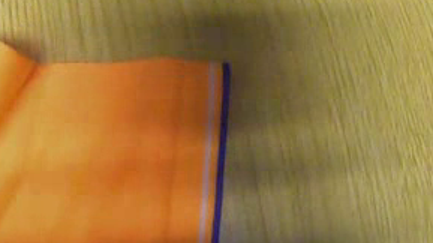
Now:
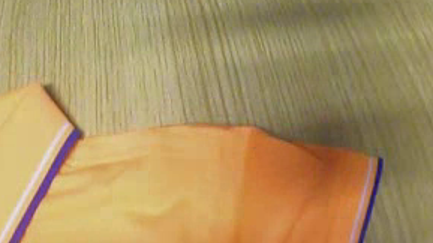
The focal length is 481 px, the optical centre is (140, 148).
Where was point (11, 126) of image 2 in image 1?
out of view
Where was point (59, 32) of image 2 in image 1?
out of view
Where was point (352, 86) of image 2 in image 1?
out of view
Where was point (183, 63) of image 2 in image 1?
out of view
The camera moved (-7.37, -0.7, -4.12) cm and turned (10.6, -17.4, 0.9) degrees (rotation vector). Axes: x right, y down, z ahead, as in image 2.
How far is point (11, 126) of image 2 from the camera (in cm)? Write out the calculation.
Match in image 1: out of view, so can't triangulate
Estimated depth ≈ 25.0 cm
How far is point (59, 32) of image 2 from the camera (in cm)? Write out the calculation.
Match in image 1: out of view, so can't triangulate
Estimated depth ≈ 29.4 cm
